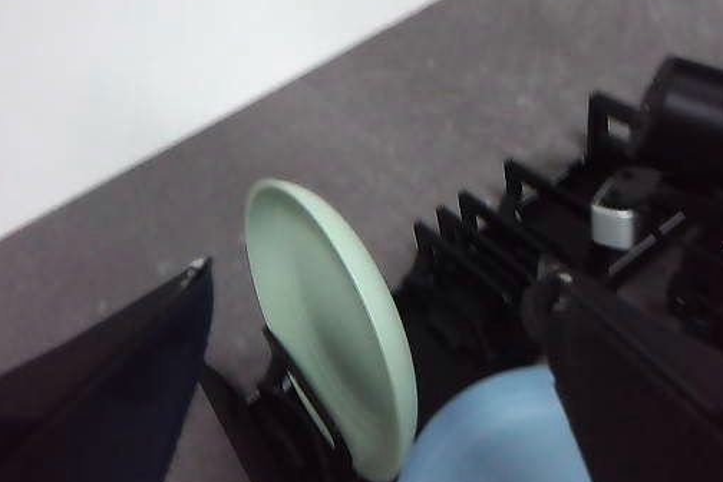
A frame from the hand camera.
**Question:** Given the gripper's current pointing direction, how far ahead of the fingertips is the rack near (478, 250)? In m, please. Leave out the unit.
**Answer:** 0.323

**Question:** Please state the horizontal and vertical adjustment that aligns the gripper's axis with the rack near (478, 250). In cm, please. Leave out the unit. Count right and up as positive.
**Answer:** (+7.6, -17.0)

